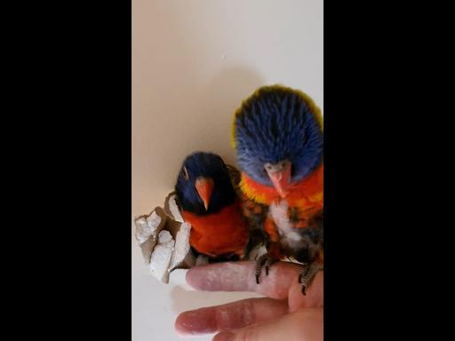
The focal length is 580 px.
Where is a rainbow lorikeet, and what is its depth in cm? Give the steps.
Position in the image: (283, 174)
Endpoints: (271, 87), (303, 291)
Size in pixels = √((303 − 271)² + (291 − 87)²) = 206 px
Real size ≈ 13.0 cm
Distance from the camera = focal length × real size / size in pixels = 580 × 13.0 / 206 = 36.6 cm
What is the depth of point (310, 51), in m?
0.363
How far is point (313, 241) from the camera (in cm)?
37.9
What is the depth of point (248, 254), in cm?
39.2
